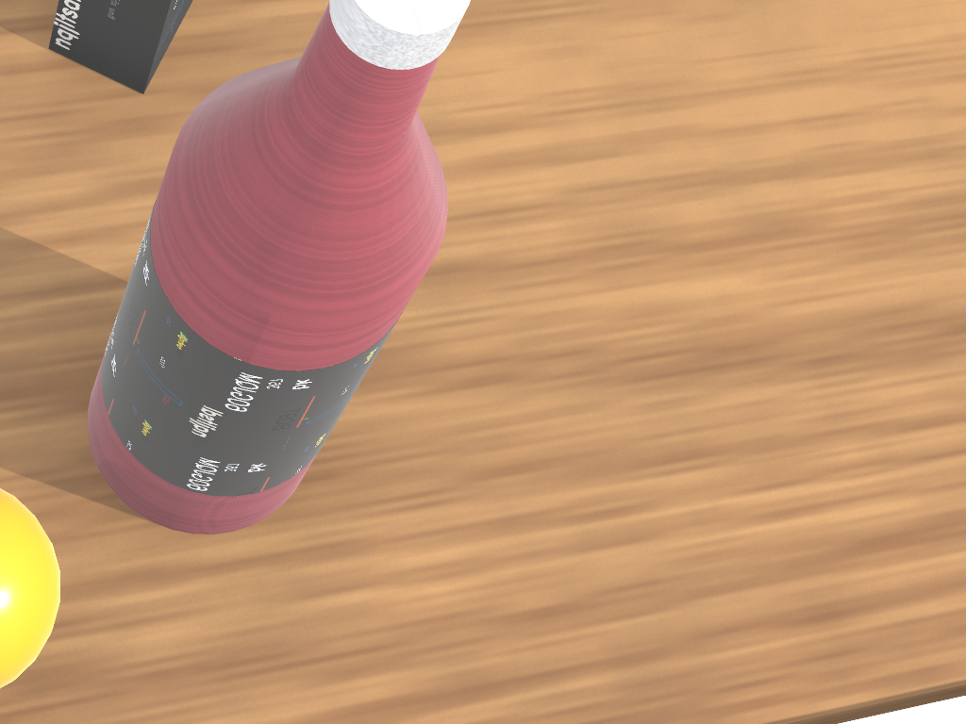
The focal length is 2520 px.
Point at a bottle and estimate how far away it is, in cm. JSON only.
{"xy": [274, 269], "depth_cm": 64.9}
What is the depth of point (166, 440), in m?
0.762
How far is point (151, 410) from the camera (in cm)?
75.3
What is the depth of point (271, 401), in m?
0.715
